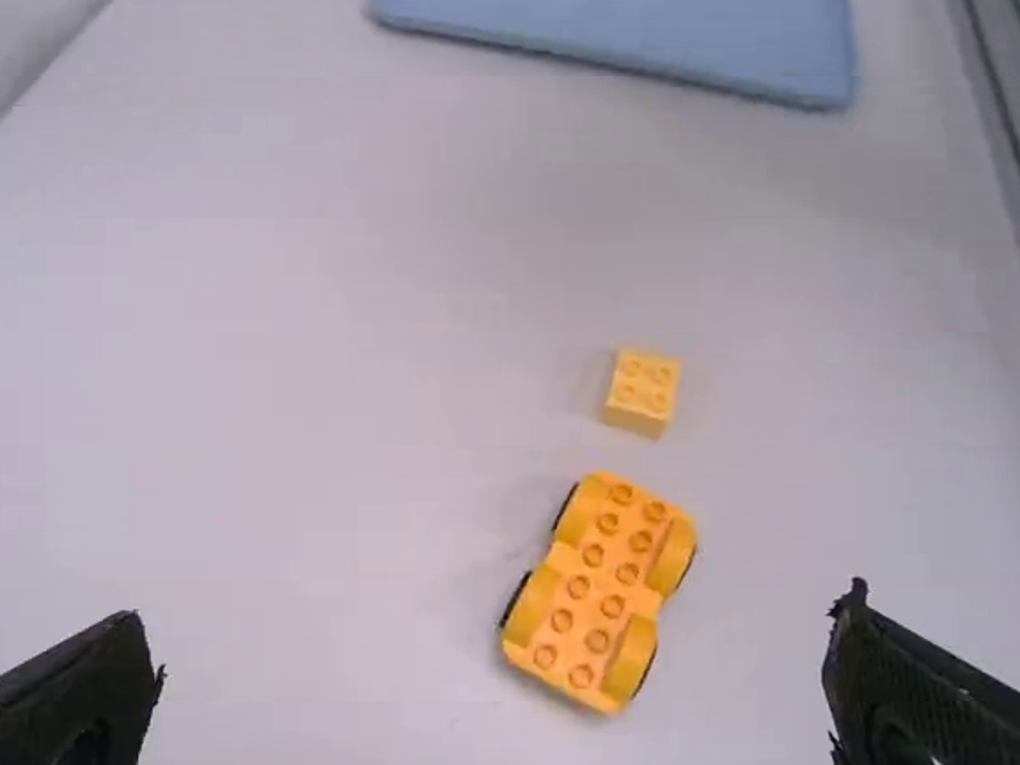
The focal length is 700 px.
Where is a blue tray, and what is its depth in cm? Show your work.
Position in the image: (612, 16)
Opposite edges: (444, 37), (854, 37)
Size in pixels = 854 - 444 = 410 px
Actual size ≈ 32.6 cm
Depth = focal length · actual size / size in pixels = 700 · 32.6 / 410 = 55.7 cm
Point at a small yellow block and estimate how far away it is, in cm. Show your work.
Position in the image: (641, 394)
Opposite edges: (633, 429), (651, 353)
Size in pixels = √((651 - 633)² + (429 - 353)²) = 78 px
Actual size ≈ 4.1 cm
Depth = focal length · actual size / size in pixels = 700 · 4.1 / 78 = 36.8 cm
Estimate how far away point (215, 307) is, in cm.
37.8
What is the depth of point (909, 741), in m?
0.08
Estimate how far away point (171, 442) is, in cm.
33.4
